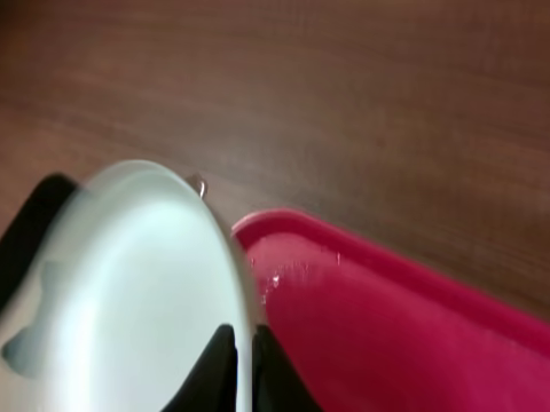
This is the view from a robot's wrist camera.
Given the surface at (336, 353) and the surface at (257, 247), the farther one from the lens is the surface at (257, 247).
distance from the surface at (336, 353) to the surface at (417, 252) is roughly 80 millimeters
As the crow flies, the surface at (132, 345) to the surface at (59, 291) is 38 millimeters.
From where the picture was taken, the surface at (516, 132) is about 251 millimeters away.
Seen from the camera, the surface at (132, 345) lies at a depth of 115 millimeters.
